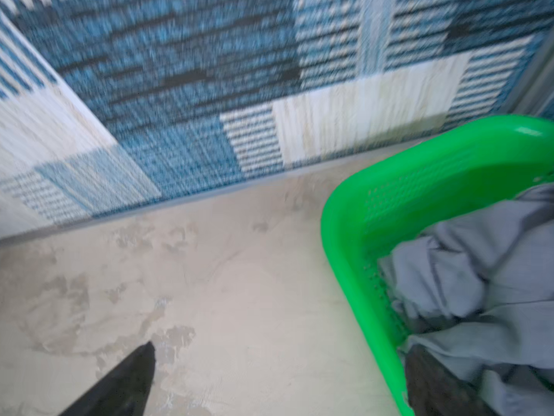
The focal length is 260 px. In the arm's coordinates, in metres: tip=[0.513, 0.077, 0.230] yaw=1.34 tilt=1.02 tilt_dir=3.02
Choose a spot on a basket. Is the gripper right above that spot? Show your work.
Basket: at (498, 155)
Going straight down, the gripper lands at: (312, 376)
Offset right in the image: about 0.218 m
Offset up in the image: about 0.189 m
Image right, in the arm's axes = (cos(yaw), sin(yaw)) = (cos(1.34), sin(1.34)) = (0.229, 0.973)
Image up, in the arm's axes = (-sin(yaw), cos(yaw)) = (-0.973, 0.229)
Move = offset right * image right + offset up * image up = 0.218 * (0.229, 0.973) + 0.189 * (-0.973, 0.229) = (-0.134, 0.255) m
Target = tip + move = (0.513, 0.077) + (-0.134, 0.255) = (0.379, 0.332) m
Length of the move = sqrt((-0.134)^2 + 0.255^2) = 0.288 m
Lined up (within 0.02 m)? 0.288 >= 0.02, so no
